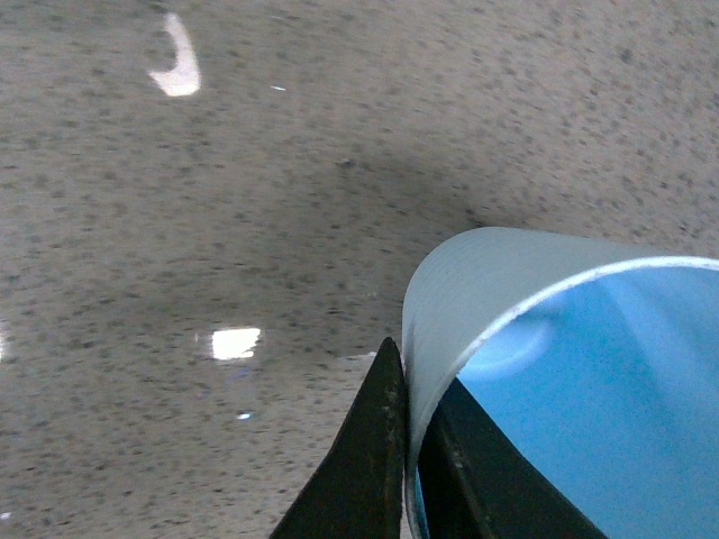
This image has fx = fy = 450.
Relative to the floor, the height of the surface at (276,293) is 0.0 cm.
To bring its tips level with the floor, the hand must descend 7.1 cm.
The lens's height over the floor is 16.8 cm.
